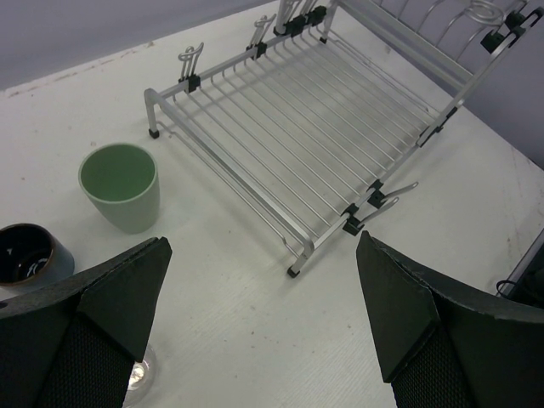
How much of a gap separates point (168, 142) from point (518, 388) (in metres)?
0.51

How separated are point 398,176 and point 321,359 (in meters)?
0.32

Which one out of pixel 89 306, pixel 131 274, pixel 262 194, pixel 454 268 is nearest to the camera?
pixel 89 306

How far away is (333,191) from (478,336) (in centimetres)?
45.5

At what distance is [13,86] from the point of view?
506mm

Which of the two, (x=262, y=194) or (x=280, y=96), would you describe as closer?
(x=262, y=194)

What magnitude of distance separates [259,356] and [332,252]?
16.9 cm

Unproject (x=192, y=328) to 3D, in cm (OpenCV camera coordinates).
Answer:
(-9.9, 14.3, 38.7)

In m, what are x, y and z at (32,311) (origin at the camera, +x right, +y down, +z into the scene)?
(-0.053, 0.023, 0.071)

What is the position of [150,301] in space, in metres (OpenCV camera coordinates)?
(-0.051, 0.038, 0.133)

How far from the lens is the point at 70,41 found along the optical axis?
546mm

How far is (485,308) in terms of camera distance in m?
0.07

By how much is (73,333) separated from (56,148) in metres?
0.48

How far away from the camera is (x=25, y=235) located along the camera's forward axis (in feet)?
1.11

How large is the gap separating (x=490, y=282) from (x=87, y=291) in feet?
1.82

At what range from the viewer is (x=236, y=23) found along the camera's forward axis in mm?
674

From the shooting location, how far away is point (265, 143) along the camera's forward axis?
0.54 m

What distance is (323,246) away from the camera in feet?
1.54

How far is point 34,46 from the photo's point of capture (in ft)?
1.70

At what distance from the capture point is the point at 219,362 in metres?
0.38

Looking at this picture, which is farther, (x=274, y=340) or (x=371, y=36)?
(x=371, y=36)

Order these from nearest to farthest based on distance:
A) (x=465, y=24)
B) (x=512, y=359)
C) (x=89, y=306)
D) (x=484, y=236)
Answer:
(x=512, y=359) < (x=89, y=306) < (x=484, y=236) < (x=465, y=24)

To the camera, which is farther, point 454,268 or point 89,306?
point 454,268
